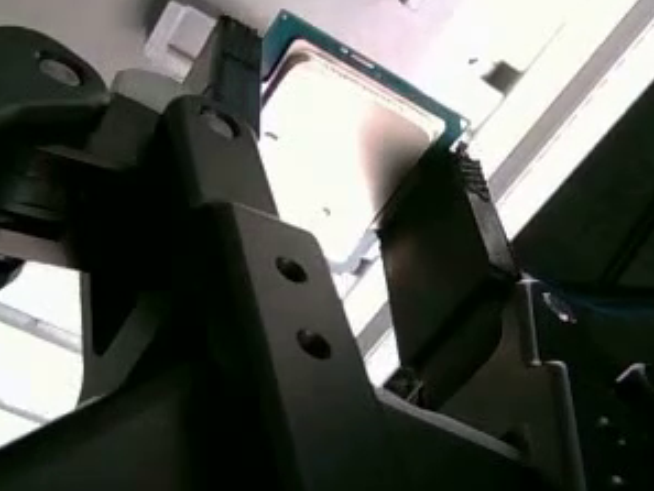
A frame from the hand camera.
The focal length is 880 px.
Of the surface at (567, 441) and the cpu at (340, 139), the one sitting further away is the cpu at (340, 139).
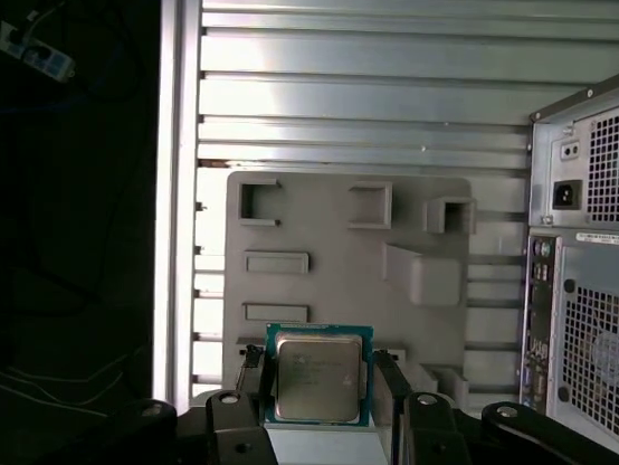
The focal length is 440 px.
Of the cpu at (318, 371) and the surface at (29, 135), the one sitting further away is the surface at (29, 135).
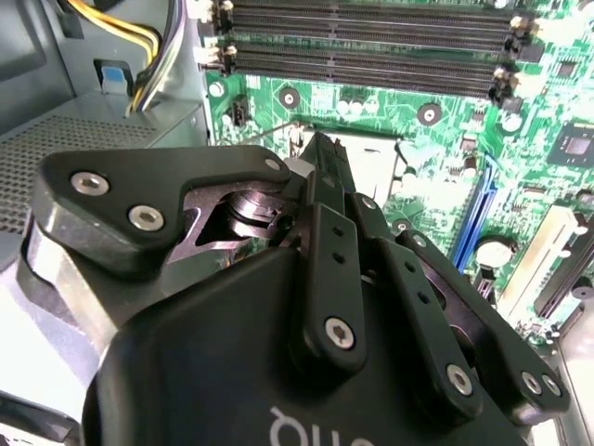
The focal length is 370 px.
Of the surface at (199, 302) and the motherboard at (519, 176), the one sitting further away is the motherboard at (519, 176).
